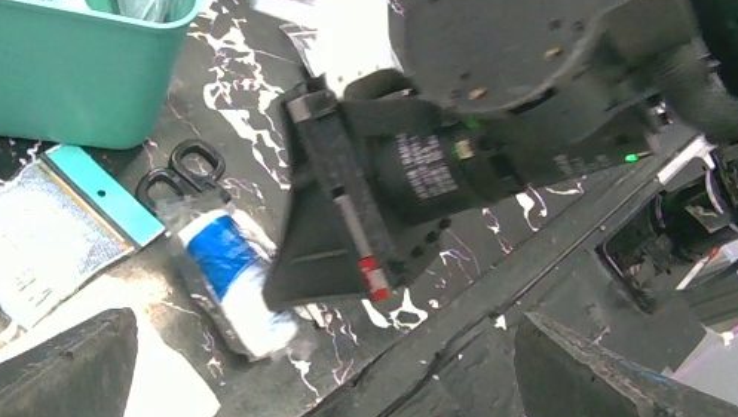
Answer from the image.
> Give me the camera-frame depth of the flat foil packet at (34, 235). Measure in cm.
Approx. 33.1 centimetres
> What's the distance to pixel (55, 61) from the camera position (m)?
Approx. 0.301 metres
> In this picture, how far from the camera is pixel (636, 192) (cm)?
Approx. 60.0 centimetres
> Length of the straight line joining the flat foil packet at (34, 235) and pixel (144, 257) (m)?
Approx. 0.061 metres
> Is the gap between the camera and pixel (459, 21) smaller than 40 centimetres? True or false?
True
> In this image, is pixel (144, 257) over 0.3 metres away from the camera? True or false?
True
